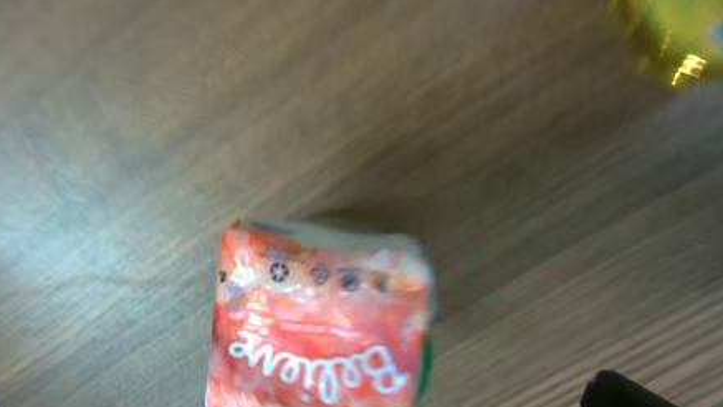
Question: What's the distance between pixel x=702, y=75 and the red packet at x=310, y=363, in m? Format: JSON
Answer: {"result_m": 0.20}

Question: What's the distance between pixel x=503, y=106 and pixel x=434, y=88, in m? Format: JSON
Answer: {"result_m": 0.03}

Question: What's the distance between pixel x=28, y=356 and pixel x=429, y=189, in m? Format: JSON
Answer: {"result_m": 0.21}

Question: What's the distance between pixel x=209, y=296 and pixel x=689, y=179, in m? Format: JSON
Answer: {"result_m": 0.21}

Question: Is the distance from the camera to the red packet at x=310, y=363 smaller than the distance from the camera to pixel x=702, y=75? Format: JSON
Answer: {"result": true}

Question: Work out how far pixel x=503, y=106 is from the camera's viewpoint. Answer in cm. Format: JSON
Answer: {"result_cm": 24}

